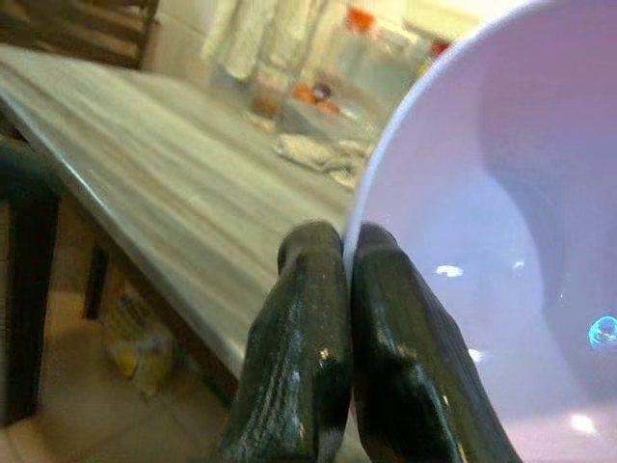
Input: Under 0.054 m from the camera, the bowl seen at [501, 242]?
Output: No.
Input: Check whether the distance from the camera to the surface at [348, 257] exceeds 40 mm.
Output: Yes.
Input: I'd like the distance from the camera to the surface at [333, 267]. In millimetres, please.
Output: 70 mm.
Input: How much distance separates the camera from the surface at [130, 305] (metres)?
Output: 0.869 m.
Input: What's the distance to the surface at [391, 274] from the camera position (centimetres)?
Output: 6.8 cm.
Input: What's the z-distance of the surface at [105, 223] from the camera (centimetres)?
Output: 30.1 cm.
